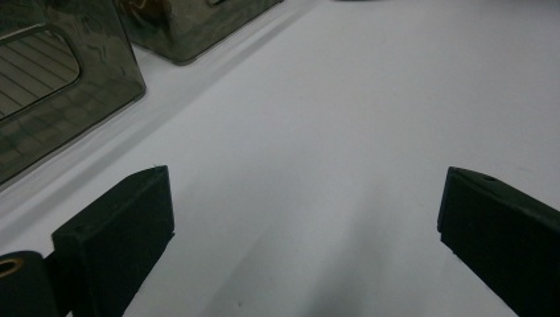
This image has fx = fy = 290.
Looking at this photo, is the spot at pixel (440, 79) farther from the camera than the spot at pixel (238, 251)?
=> yes
Out of the spot at pixel (523, 37) and the spot at pixel (60, 175), which is closer in?
=> the spot at pixel (60, 175)
Does the camera see the spot at pixel (233, 283) from a shorter distance than the spot at pixel (75, 77)?
=> yes
From this vantage point, how far off is the spot at pixel (353, 161)?
=> 0.171 metres
The spot at pixel (60, 175) from the spot at pixel (523, 37), distance?
=> 0.388 metres
